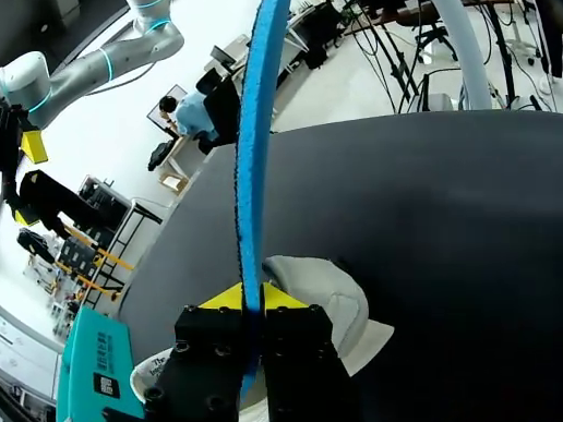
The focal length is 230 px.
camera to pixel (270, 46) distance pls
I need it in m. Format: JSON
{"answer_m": 0.054}

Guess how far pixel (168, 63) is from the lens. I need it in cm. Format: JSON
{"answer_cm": 242.0}

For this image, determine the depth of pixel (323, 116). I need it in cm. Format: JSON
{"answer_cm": 206.1}

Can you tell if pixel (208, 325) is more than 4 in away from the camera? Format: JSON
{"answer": false}

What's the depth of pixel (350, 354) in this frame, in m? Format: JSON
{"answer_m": 0.134}

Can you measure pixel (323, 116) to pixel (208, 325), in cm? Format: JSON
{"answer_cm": 224.5}

